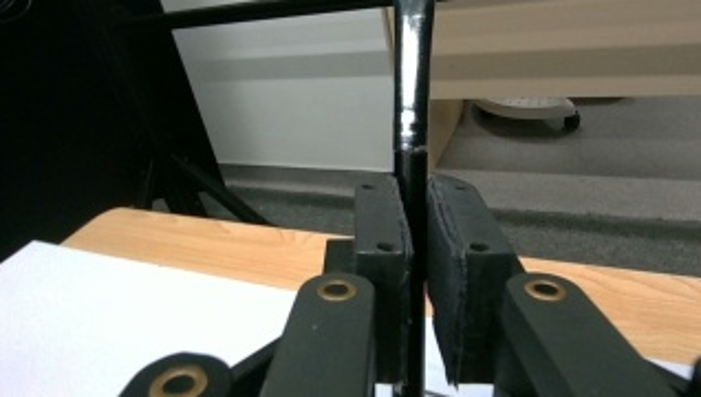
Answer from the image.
proximity winner pixel (x=642, y=109) vs the unlabelled brush at (x=411, y=87) ... the unlabelled brush at (x=411, y=87)
pixel (x=131, y=197) depth (from camera) ... 149 centimetres
pixel (x=336, y=38) depth from viewpoint ... 139 centimetres
closest between pixel (x=688, y=40) and pixel (x=424, y=98) ... pixel (x=424, y=98)
depth to pixel (x=87, y=5) ... 122 centimetres
